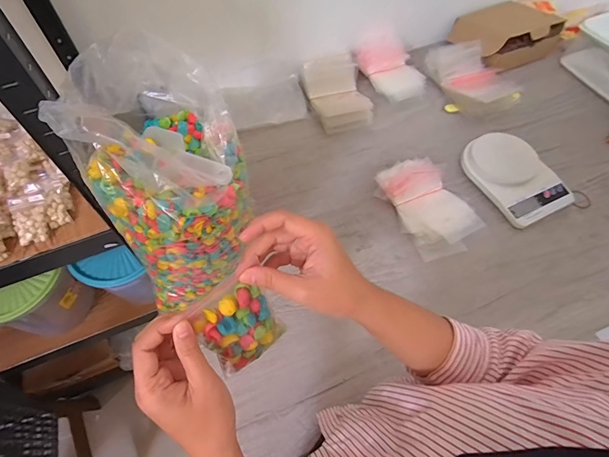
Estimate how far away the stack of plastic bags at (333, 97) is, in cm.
74.4
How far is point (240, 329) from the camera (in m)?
0.292
